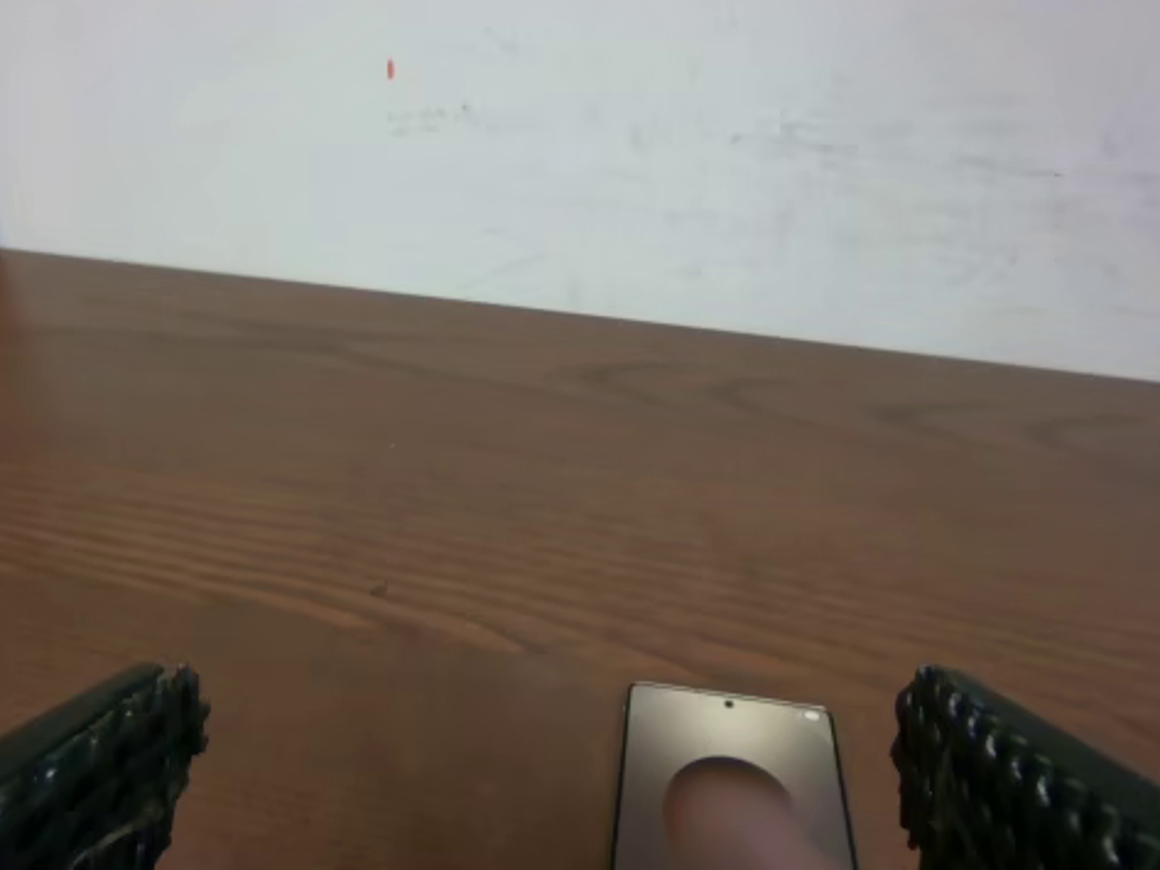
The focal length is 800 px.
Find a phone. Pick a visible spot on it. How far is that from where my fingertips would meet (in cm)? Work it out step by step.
Where the fingertips would meet: pixel (542, 711), depth ~ 9.5 cm
Phone: pixel (732, 783), depth ~ 27.2 cm
Ahead = object depth - fingertip depth = 27.2 - 9.5 = 17.7 cm
Right of the fingertips ~ 6.3 cm
Down from the fingertips ~ 8.7 cm
Straight-line distance = sqrt(ahead**2 + right**2 + down**2) = sqrt(17.7**2 + 6.3**2 + 8.7**2) = 20.7 cm
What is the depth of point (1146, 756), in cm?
29.6
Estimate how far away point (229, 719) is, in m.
0.286
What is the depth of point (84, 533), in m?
0.366
